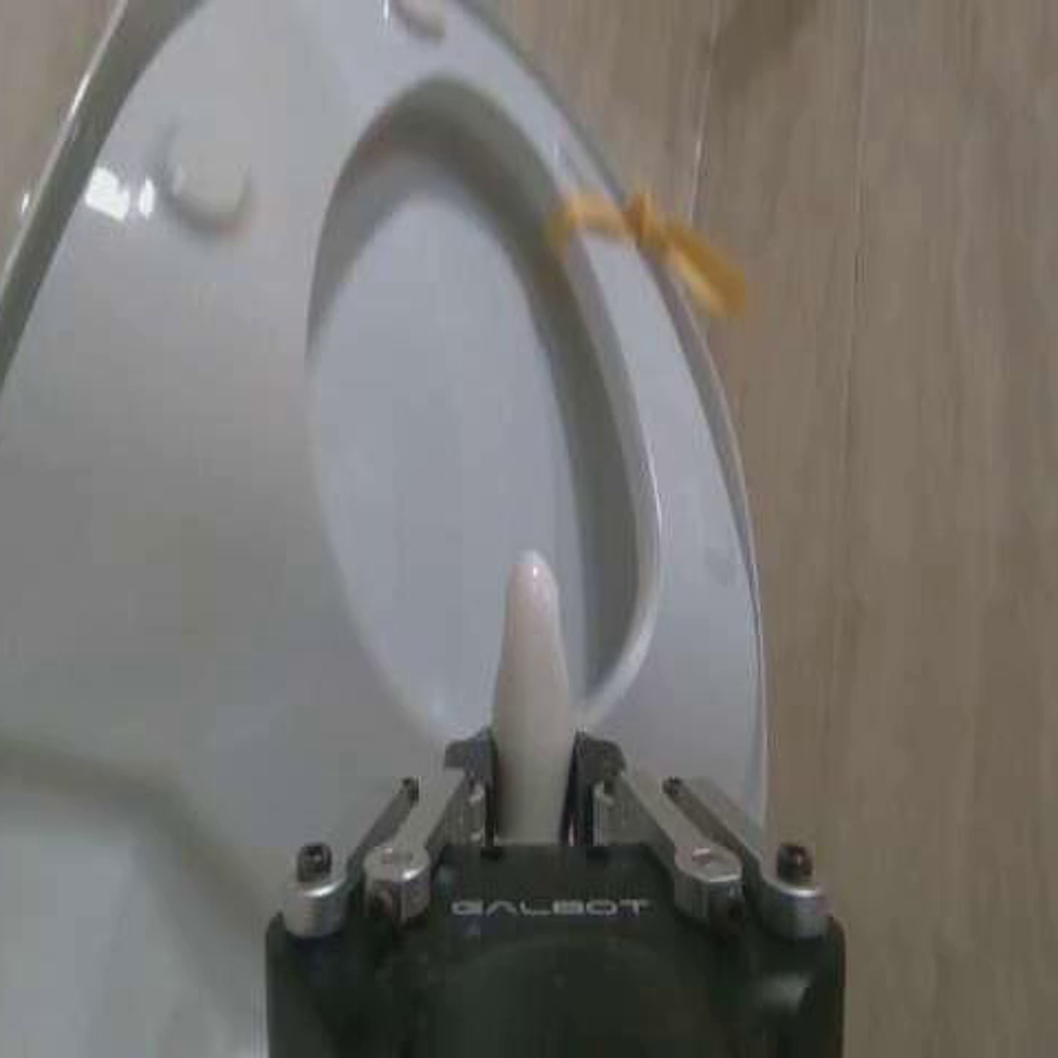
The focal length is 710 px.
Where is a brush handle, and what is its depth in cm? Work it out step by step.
Position in the image: (527, 660)
Edges: (497, 697), (571, 697)
Size in pixels = 571 − 497 = 74 px
Real size ≈ 2.0 cm
Depth = focal length × real size ÷ size in pixels = 710 × 2.0 ÷ 74 = 19.2 cm
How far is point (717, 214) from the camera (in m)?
1.019
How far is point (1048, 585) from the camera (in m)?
0.574
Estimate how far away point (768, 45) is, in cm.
101.5
